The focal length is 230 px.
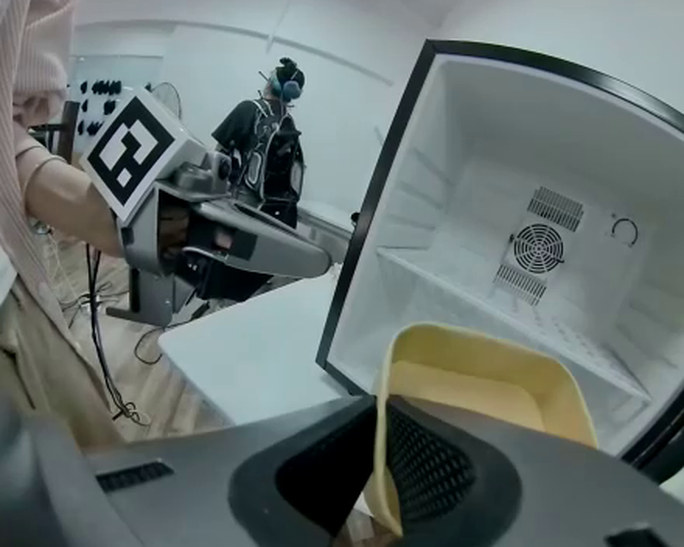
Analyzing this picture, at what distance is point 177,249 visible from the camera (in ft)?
0.508

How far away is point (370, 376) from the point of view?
0.319 m

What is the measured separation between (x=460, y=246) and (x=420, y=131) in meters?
0.232

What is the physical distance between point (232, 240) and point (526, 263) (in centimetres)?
40.2

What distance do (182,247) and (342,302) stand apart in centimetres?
19.8

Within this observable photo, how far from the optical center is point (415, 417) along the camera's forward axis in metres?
0.081

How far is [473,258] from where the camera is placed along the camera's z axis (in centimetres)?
37.3

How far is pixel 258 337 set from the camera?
405mm

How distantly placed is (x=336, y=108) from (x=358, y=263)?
2.315 m

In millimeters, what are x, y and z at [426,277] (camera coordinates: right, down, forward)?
(92, 4, 244)

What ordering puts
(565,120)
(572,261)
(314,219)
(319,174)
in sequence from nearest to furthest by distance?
(565,120)
(572,261)
(314,219)
(319,174)

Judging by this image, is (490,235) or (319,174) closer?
(490,235)

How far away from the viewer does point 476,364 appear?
0.454ft

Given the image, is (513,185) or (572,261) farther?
(513,185)

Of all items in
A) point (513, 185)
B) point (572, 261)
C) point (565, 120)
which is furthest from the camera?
point (513, 185)

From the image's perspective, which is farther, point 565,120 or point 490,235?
point 490,235

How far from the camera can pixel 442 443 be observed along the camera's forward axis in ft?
0.203

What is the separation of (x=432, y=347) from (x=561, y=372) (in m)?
0.109

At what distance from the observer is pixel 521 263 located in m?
0.314

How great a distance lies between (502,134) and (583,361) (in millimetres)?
324

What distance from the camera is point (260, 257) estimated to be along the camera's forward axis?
165mm

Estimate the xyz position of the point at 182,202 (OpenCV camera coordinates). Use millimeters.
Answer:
(-108, -47, 145)

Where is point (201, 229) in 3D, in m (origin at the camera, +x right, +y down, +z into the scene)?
(-0.099, -0.031, 0.157)
